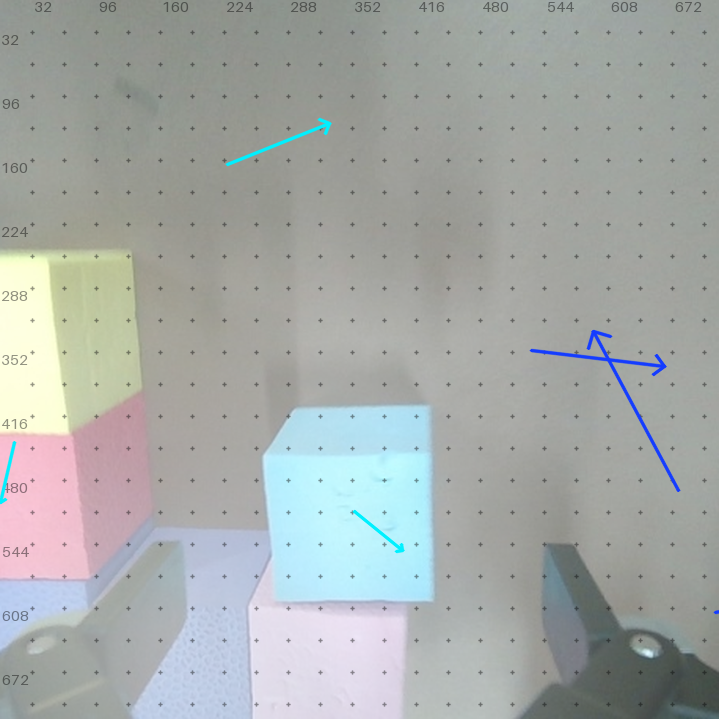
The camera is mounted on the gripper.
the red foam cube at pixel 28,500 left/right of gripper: Left
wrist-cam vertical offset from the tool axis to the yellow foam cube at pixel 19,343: Up by 2.4 inches
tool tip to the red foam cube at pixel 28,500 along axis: 2.1 inches
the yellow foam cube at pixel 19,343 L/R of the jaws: Left
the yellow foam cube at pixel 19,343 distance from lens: 8.1 inches
